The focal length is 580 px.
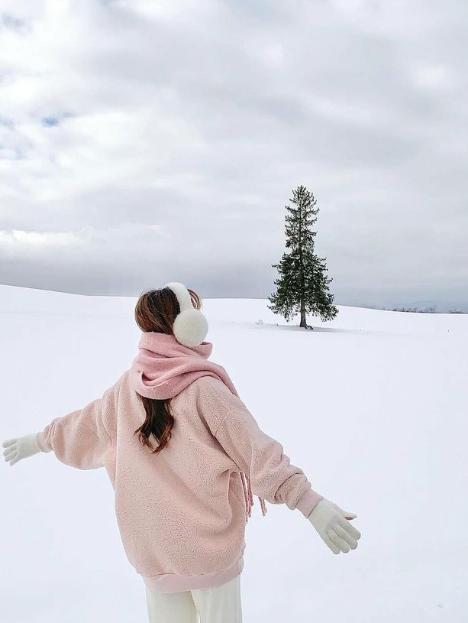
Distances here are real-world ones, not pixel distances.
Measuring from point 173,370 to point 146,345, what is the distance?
0.50 feet

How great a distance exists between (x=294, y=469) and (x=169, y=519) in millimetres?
424

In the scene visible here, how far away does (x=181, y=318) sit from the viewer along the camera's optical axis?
1.83 m

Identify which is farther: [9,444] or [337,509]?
[9,444]

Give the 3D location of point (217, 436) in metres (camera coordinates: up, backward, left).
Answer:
(-0.38, -1.77, 0.05)

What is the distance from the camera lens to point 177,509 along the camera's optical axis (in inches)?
70.1

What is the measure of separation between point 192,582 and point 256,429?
1.72 ft

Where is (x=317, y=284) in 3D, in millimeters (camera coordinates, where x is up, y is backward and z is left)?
(872, -18861, -2739)

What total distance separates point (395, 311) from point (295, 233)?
7.90 meters

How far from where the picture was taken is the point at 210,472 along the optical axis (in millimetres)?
1752

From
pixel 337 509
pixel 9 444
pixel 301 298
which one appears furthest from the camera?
pixel 301 298

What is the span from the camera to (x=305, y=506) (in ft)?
5.56

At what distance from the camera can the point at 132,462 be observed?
184cm

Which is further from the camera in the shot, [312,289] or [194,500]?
[312,289]

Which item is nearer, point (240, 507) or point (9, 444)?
point (240, 507)

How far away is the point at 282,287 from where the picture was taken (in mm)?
18928

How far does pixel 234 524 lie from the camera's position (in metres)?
1.84

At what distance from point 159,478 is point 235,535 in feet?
0.98

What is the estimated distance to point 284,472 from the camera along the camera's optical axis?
168cm

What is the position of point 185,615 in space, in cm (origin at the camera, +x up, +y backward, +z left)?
(-99, -189, 16)

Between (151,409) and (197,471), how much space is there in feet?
0.77

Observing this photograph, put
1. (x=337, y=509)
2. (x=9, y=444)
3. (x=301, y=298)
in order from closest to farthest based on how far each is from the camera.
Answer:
1. (x=337, y=509)
2. (x=9, y=444)
3. (x=301, y=298)

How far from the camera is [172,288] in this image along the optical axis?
75.4 inches
